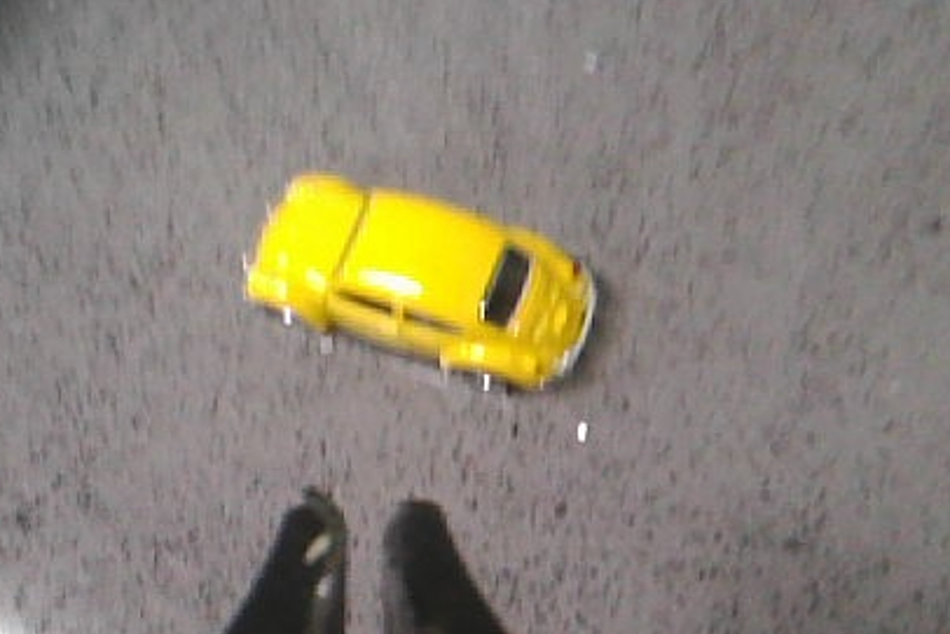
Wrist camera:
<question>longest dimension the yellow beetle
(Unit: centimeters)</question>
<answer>10.5 centimeters</answer>
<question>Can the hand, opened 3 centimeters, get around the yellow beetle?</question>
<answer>no</answer>
